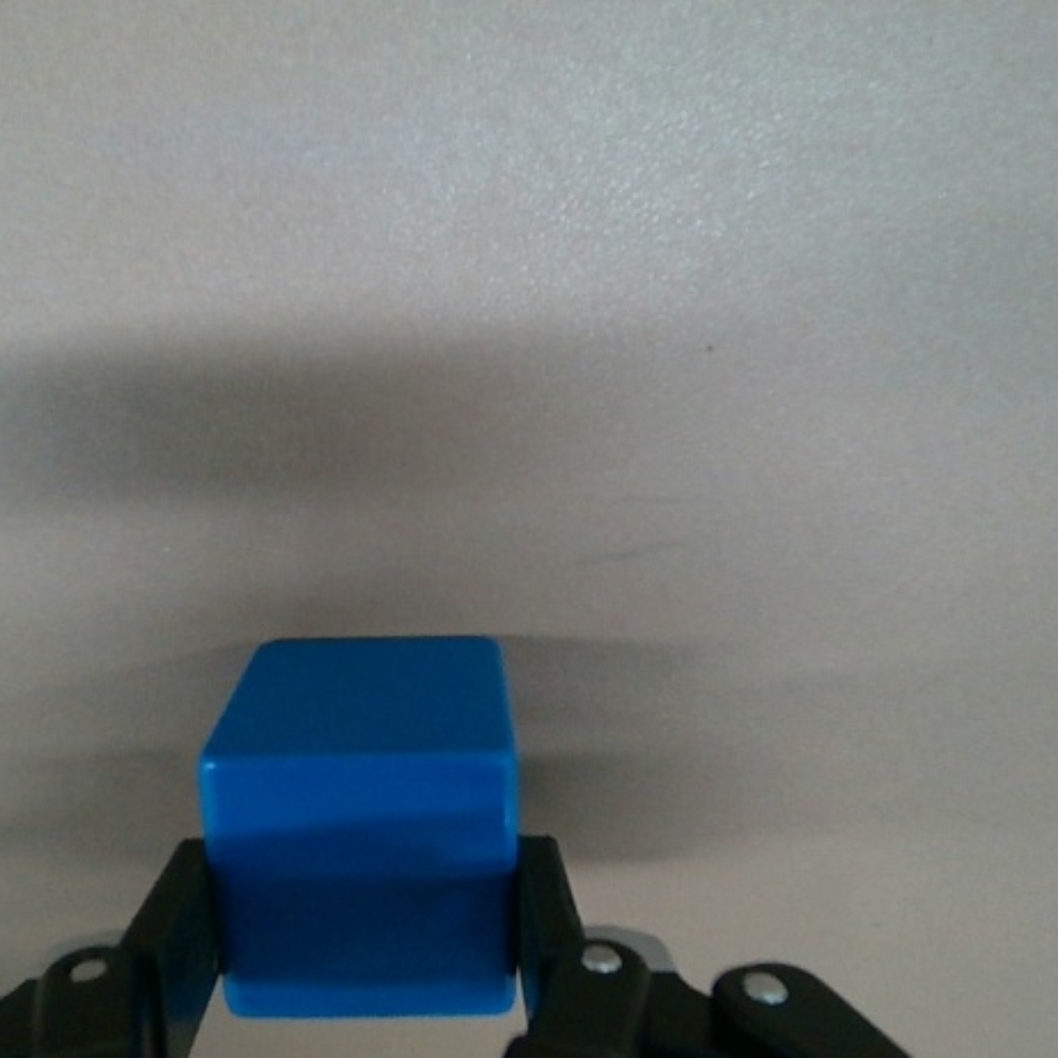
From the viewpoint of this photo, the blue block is 13.7 centimetres away.
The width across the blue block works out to 4.9 centimetres.
